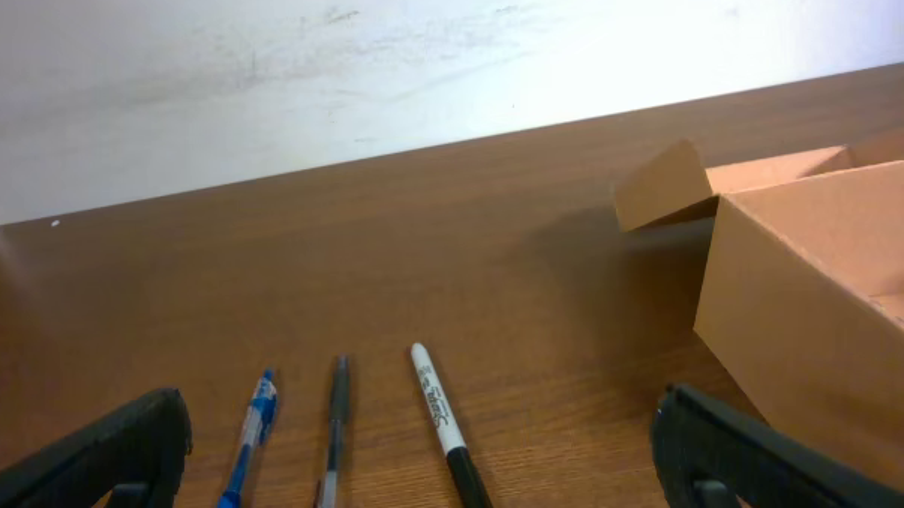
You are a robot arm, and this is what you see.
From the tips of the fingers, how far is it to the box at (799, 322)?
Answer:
0.212 m
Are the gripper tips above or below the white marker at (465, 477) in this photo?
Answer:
above
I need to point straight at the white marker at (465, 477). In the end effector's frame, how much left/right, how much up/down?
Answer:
0.021 m right, then 0.146 m down
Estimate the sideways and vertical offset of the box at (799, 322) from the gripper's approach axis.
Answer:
0.171 m right, then 0.059 m down
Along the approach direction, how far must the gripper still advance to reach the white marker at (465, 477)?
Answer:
0.098 m
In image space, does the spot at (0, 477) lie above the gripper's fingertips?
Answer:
no
